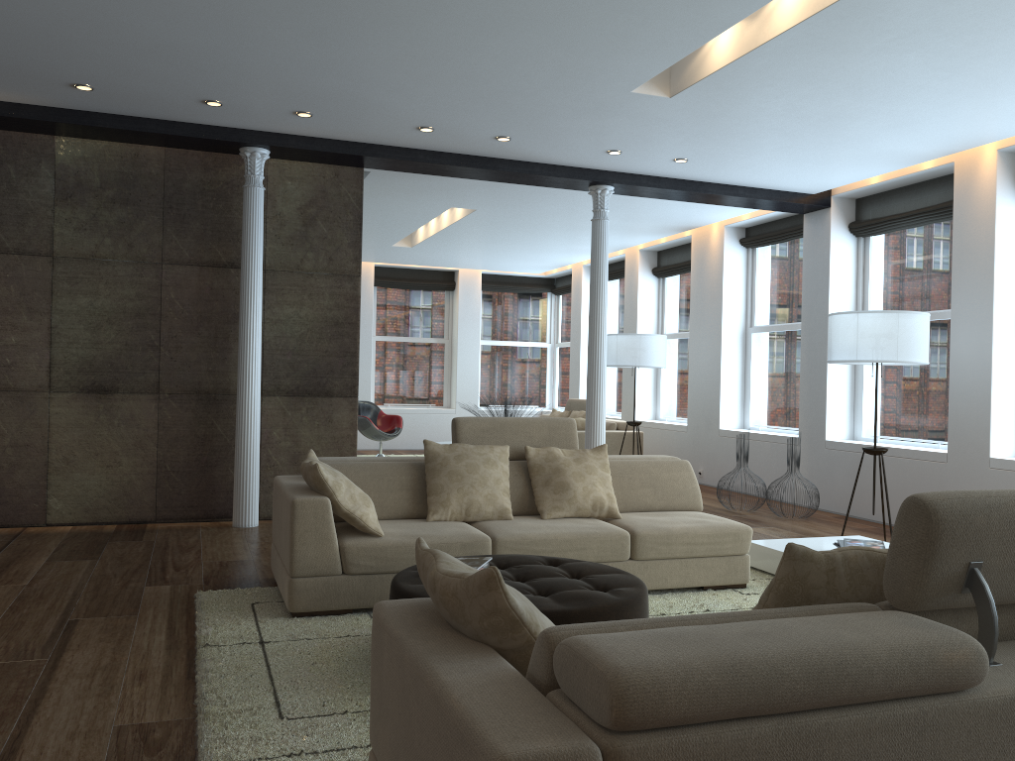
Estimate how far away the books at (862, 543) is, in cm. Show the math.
Opposite edges: (838, 540), (885, 543)
Physical span ≈ 27.2 cm
Apparent span = √((885 − 838)² + (543 − 540)²) = 47 px
Focal length ≈ 880 px
Depth = focal length × physical span / apparent span = 880 × 27.2 / 47 = 509.3 cm
